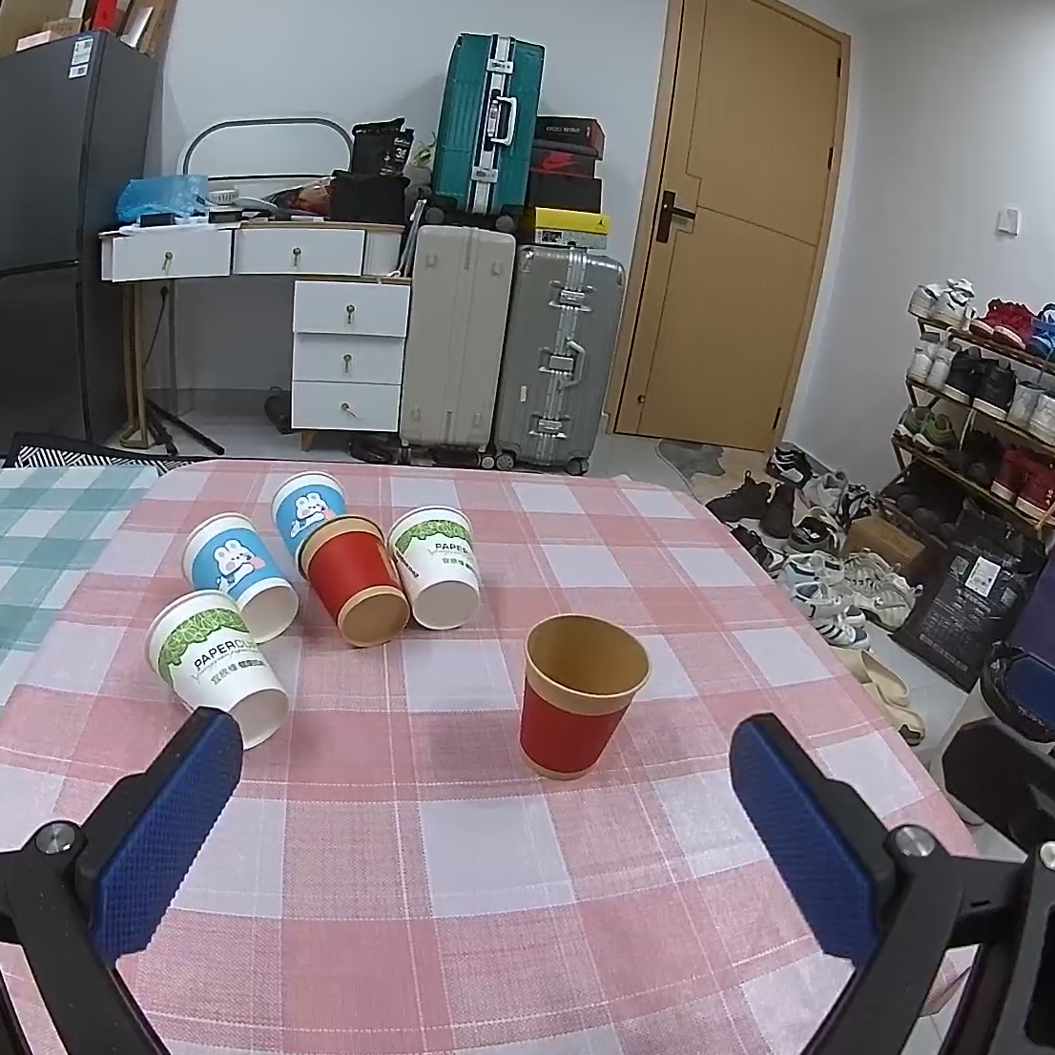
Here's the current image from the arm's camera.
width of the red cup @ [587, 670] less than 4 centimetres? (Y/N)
N.
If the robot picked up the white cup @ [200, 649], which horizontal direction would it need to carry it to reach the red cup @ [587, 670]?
Right.
